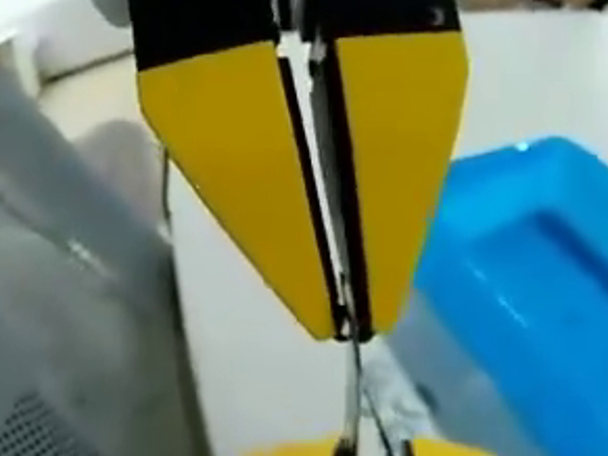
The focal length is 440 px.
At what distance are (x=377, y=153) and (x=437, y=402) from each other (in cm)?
14.6

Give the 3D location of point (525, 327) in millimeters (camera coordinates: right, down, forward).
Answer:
(76, 35, 138)

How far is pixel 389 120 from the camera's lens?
62 mm

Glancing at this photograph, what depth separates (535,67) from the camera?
0.480 m

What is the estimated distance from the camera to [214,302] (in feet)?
0.771

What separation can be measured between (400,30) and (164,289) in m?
0.227

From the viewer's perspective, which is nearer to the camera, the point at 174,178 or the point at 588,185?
the point at 588,185

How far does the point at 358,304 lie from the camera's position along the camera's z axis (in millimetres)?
70

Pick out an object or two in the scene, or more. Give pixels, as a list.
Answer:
- tweezers [360, 406]

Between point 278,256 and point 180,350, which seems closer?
point 278,256

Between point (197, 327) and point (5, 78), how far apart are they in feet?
0.593

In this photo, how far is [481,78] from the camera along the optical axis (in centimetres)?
45.6

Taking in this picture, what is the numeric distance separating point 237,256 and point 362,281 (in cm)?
20.2

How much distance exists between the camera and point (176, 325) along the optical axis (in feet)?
0.797

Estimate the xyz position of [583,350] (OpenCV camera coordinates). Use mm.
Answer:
(130, 59, 173)

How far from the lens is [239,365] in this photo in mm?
201

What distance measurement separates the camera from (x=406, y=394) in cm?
17.8
